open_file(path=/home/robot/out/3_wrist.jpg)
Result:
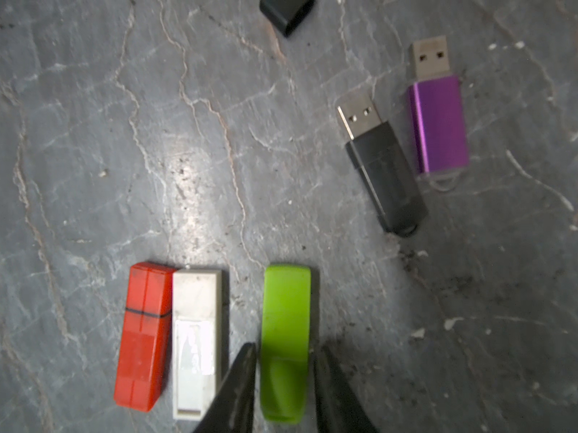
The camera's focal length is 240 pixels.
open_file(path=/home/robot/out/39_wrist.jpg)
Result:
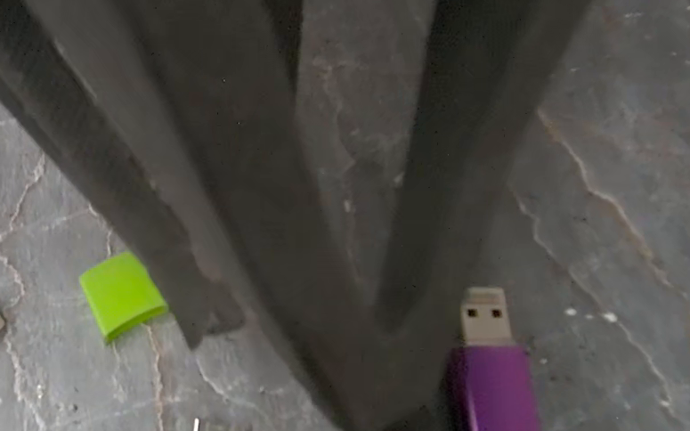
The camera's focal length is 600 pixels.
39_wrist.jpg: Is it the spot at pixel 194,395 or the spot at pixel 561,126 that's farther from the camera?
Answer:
spot at pixel 561,126
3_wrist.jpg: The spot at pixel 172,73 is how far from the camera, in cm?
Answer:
10.0
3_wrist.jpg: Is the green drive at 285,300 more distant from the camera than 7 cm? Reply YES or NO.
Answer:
YES
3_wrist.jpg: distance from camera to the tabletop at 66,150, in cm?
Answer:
10.4
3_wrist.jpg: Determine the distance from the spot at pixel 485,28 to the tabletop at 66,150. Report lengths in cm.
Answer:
17.7
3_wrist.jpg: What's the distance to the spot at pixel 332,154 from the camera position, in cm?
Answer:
9.9
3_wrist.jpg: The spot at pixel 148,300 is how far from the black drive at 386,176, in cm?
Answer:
10.2
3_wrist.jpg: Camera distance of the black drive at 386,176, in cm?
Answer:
9.0
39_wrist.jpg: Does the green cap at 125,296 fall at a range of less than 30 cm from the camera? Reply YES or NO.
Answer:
YES
